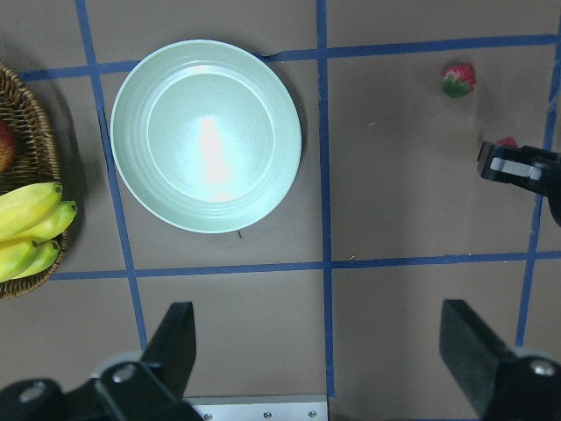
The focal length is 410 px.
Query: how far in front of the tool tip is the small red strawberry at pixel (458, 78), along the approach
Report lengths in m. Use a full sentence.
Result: Along the gripper's pointing direction, the small red strawberry at pixel (458, 78) lies ahead of the fingertips by 0.266 meters.
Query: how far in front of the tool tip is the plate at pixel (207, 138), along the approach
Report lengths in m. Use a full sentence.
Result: Along the gripper's pointing direction, the plate at pixel (207, 138) lies ahead of the fingertips by 0.295 meters.
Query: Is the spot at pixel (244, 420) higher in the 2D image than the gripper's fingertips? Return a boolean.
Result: False.
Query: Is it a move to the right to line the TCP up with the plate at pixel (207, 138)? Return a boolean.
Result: False
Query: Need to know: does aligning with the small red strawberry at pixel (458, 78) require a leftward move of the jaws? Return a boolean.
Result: False
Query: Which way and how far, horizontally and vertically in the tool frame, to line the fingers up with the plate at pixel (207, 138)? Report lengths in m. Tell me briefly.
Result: Go 0.104 meters left and 0.055 meters up.
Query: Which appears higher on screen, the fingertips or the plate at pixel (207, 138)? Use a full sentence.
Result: In the shot, the plate at pixel (207, 138) appears higher than the fingertips.
